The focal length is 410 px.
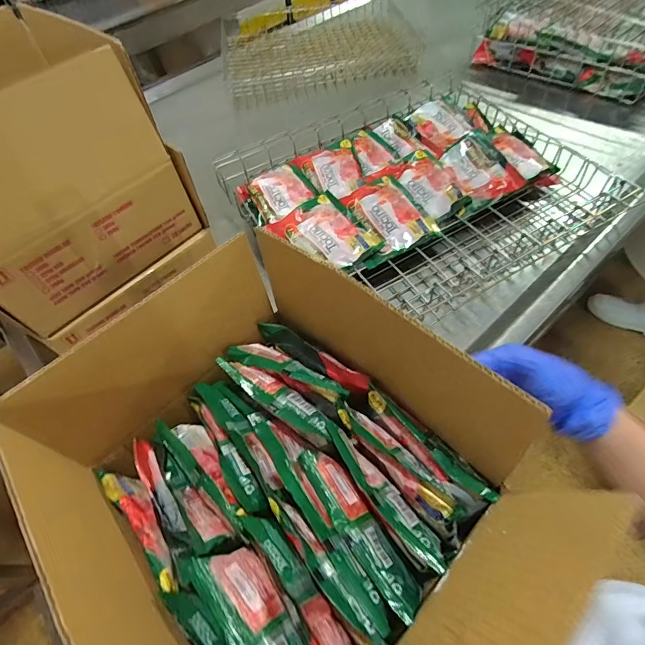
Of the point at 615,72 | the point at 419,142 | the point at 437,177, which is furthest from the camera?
the point at 615,72

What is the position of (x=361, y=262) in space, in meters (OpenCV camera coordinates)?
(0.057, -0.089, 0.607)

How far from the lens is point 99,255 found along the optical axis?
1.649 ft

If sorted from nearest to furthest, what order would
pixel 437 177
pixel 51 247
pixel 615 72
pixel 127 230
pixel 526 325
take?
pixel 51 247 → pixel 127 230 → pixel 526 325 → pixel 437 177 → pixel 615 72

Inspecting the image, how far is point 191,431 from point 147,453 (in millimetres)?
45

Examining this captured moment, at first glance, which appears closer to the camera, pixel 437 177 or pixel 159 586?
pixel 159 586

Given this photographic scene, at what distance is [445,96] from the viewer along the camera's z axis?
81.8 centimetres

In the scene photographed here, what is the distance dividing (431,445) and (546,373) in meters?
0.116

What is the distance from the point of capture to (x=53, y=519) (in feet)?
0.890

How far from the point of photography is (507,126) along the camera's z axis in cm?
75.0

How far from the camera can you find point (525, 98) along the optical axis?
0.955 metres

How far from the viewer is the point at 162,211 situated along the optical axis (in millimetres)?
536

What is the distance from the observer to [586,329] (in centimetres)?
137.8

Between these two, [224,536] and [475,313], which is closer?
[224,536]

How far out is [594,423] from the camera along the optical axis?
349 millimetres

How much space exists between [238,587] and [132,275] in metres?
0.402

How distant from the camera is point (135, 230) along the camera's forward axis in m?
0.521

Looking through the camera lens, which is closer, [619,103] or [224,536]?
[224,536]

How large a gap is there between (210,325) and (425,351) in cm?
22.4

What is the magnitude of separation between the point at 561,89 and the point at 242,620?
109.2cm

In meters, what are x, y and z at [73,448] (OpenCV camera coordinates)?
(-0.230, 0.116, 0.379)

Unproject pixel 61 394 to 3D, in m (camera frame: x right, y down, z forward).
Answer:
(-0.218, 0.061, 0.342)

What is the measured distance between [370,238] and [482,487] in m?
0.391
